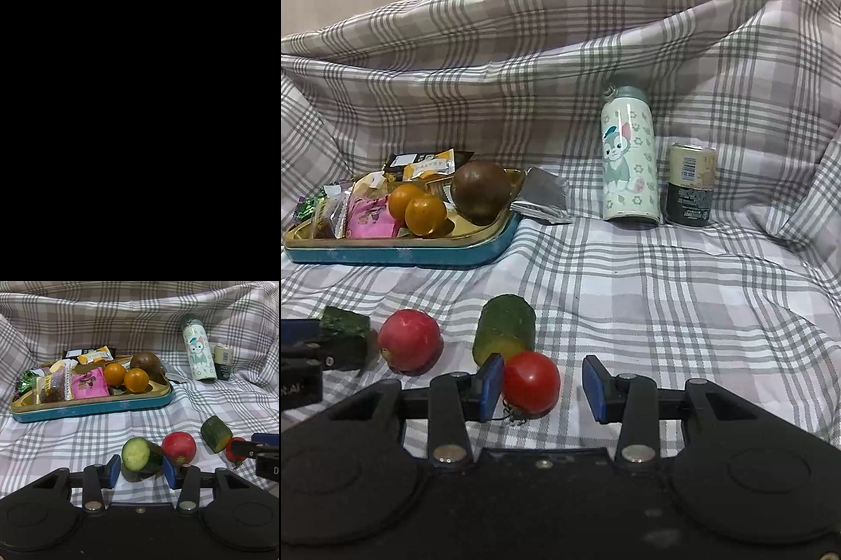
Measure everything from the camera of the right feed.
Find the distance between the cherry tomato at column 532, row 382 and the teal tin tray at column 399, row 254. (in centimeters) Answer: About 19.4 cm.
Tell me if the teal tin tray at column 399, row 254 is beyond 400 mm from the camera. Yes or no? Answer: No.
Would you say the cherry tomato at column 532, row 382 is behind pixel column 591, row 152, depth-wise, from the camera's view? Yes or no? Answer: No.
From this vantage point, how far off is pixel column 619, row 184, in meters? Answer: About 0.332 m.
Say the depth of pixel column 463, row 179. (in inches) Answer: About 11.9 in.
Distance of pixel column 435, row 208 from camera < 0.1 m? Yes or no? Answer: No.
